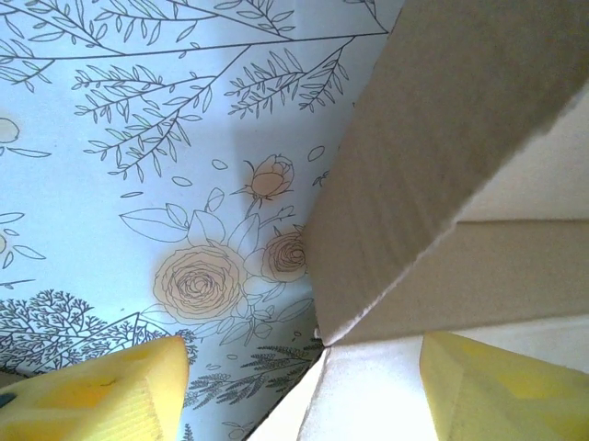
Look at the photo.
Pixel <243, 127> has a depth from the camera of 136 millimetres.
Pixel <135, 38> appears at a camera distance of 115 millimetres.
By my estimate, pixel <209, 355> is 175 millimetres from the camera.
Pixel <66, 365> appears at a camera distance of 154 millimetres.
For pixel <282, 243> versus pixel <120, 16>, the deeper object is pixel <282, 243>.
The estimated depth of pixel <25, 292> from the camera is 137 millimetres.
The vector from pixel <25, 292> to pixel <135, 38> has a length of 104 millimetres.
The 3D distance between pixel <243, 127> and pixel <66, 365> comes to 128 millimetres.
